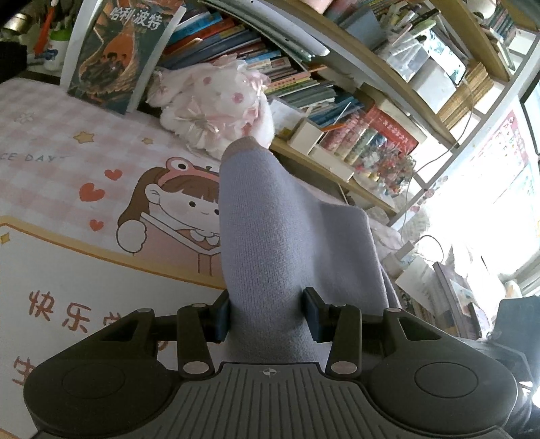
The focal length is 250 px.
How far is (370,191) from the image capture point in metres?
0.656

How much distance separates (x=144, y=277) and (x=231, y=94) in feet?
0.986

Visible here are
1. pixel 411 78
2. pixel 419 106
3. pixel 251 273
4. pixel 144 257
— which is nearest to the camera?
pixel 251 273

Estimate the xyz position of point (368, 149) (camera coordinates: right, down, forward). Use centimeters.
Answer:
(25.0, -21.4, 58.6)

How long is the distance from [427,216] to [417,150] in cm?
35.3

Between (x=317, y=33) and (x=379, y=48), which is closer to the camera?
(x=379, y=48)

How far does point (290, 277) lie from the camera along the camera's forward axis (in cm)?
14.0

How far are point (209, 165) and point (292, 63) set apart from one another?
1.024 ft

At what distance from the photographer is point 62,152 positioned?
9.55 inches

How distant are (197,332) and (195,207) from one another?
0.265 m

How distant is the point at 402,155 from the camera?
1.968 feet

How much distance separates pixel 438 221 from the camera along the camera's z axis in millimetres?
941

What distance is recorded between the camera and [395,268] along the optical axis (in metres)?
0.484

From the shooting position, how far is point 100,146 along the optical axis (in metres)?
0.290

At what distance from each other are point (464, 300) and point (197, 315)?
1.575 feet

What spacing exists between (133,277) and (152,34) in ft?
1.269

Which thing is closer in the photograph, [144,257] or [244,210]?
[244,210]

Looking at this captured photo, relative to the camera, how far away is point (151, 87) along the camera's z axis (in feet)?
1.252

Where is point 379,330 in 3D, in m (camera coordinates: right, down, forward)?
(0.042, 0.037, 0.085)

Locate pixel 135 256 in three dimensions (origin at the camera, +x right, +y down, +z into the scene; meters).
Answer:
(-0.136, 0.023, 0.227)

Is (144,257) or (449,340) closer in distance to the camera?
(449,340)

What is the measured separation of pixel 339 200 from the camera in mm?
628

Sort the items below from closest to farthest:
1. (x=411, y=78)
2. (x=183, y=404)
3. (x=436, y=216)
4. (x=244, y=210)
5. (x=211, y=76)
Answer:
(x=183, y=404) → (x=244, y=210) → (x=211, y=76) → (x=411, y=78) → (x=436, y=216)
